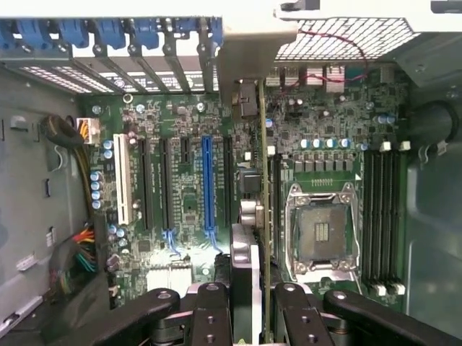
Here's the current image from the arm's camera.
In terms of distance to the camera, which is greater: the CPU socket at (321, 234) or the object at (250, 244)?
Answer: The CPU socket.
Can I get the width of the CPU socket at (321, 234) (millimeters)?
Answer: 74 millimetres.
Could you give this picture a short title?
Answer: Gripper over a computer motherboard
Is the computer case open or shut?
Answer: Open
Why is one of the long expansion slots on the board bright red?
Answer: It's blue, not red.
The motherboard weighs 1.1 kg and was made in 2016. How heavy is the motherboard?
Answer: The motherboard weighs 1.1 kg.
